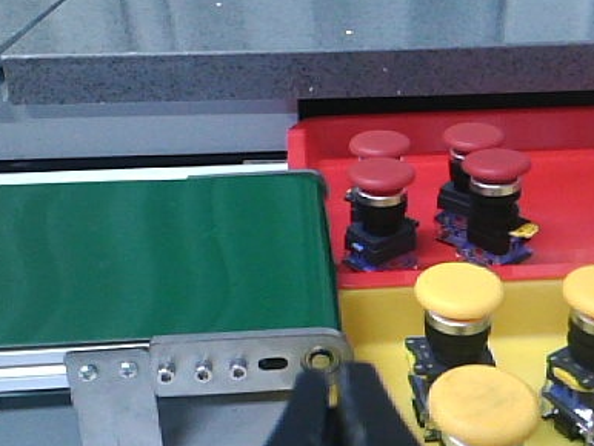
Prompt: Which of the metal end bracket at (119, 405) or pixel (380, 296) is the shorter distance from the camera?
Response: the metal end bracket at (119, 405)

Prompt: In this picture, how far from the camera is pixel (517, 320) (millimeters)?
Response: 403 mm

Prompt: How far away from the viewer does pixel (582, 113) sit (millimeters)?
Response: 604 mm

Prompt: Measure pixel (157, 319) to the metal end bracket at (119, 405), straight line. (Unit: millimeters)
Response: 38 mm

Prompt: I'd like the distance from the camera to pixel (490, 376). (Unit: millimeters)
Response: 267 mm

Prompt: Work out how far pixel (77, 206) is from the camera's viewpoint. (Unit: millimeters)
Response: 409 mm

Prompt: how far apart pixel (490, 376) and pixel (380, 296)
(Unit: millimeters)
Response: 137 mm

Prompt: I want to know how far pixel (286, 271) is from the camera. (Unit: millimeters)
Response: 347 mm

